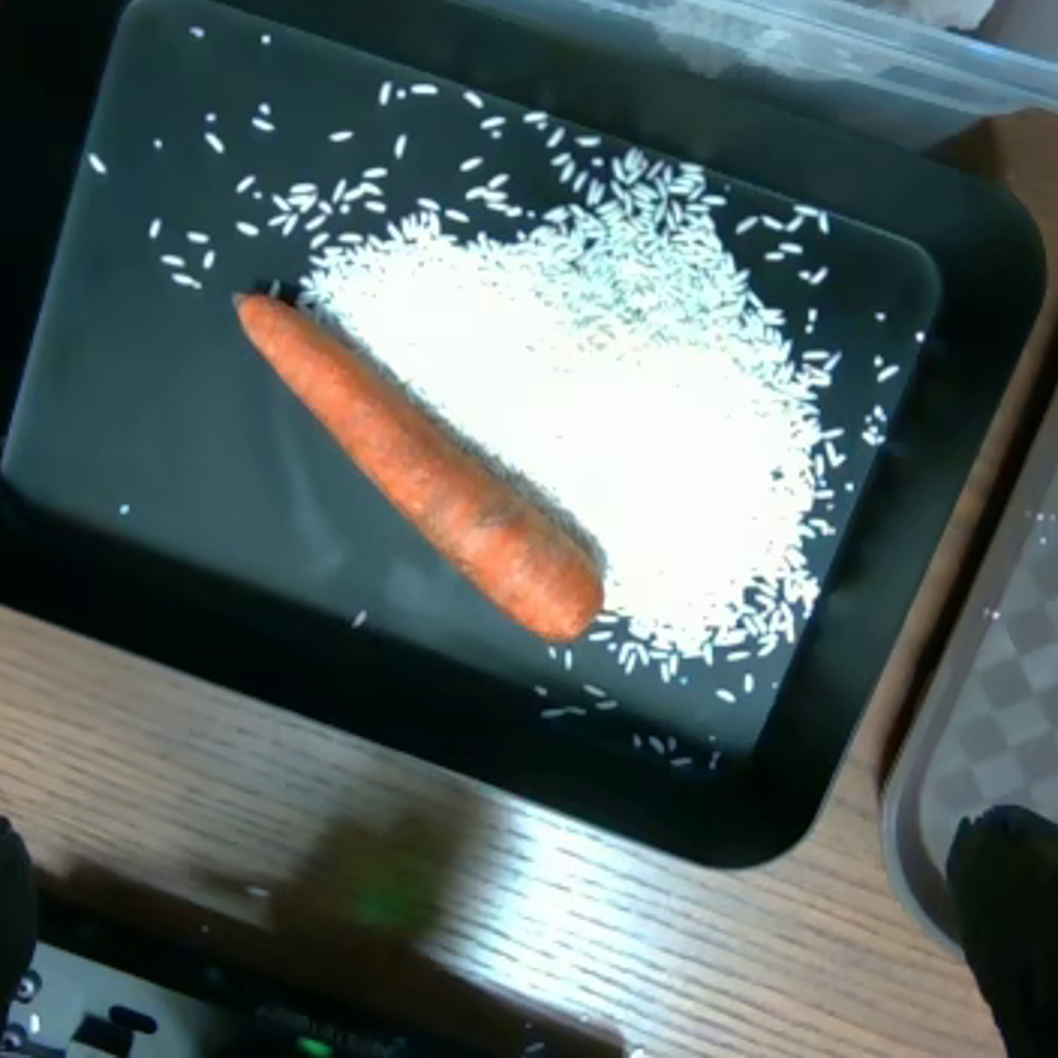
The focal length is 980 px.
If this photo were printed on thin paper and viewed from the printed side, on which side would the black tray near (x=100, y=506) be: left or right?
Left.
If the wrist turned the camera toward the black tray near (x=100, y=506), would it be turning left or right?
Left.
